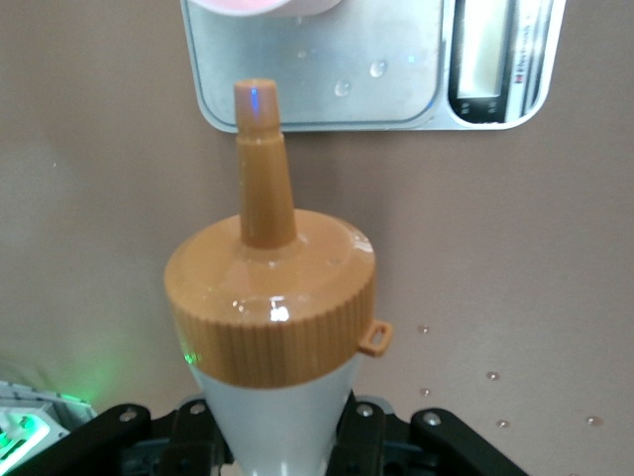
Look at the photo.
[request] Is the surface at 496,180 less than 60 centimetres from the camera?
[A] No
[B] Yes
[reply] [B]
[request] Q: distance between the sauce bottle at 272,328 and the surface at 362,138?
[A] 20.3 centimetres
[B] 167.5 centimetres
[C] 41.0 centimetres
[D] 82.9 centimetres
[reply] [A]
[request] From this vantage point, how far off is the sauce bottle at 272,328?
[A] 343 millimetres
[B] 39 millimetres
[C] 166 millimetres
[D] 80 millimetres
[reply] [D]
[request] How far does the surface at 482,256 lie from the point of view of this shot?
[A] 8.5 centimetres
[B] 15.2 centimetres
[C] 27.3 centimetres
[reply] [C]
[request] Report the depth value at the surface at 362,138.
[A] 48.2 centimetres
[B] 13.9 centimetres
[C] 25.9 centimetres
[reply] [C]
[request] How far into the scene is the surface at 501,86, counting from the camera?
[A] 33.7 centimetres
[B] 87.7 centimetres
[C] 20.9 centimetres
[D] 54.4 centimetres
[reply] [C]
